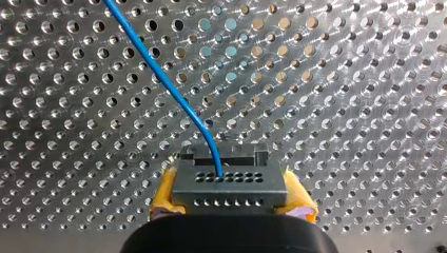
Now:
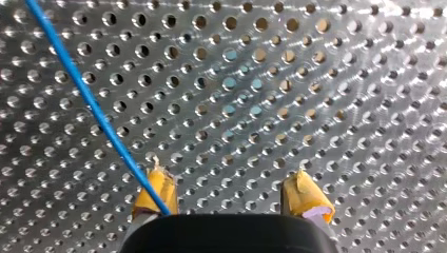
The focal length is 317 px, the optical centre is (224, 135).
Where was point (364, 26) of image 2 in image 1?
out of view
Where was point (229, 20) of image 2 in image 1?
out of view
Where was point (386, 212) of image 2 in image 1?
[362, 122]
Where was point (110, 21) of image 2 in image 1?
out of view
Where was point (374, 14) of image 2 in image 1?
out of view
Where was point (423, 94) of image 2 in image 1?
out of view
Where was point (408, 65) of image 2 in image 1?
out of view
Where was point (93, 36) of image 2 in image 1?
out of view
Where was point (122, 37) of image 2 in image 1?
out of view
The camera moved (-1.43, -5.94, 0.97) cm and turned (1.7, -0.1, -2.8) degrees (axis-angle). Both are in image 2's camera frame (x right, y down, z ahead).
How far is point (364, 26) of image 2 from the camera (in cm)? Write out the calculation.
Same point in image 1: out of view, so can't triangulate
Depth ≈ 20.7 cm
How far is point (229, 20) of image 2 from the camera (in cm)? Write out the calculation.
Same point in image 1: out of view, so can't triangulate
Depth ≈ 20.9 cm
